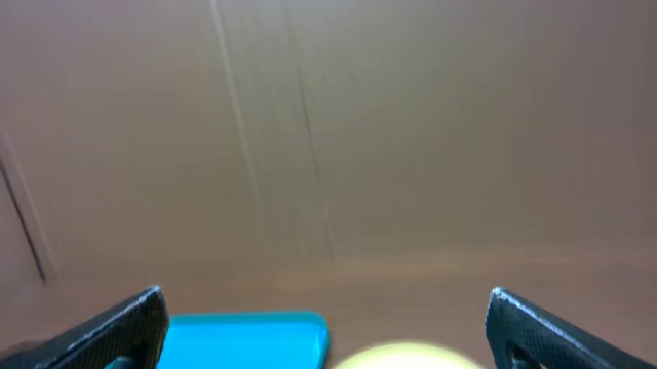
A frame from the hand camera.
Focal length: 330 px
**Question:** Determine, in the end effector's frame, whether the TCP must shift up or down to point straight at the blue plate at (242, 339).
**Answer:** Down.

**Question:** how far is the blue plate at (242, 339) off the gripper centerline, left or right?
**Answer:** 4.7 in left.

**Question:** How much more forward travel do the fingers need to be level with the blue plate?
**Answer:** 10.5 in.

